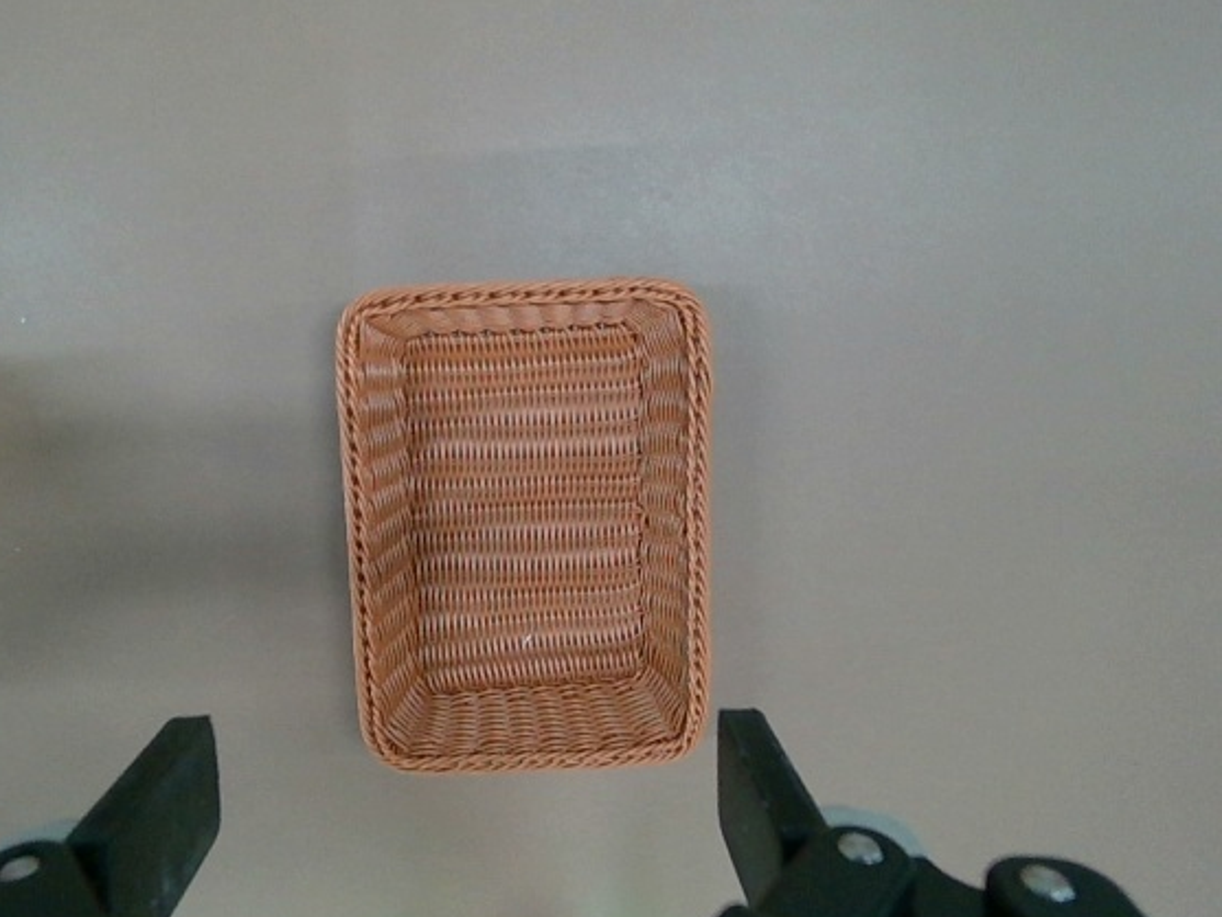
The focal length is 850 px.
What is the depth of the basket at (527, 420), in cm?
60.5
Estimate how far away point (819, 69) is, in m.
0.583
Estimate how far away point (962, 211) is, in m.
0.598
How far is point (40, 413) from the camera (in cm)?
62.5
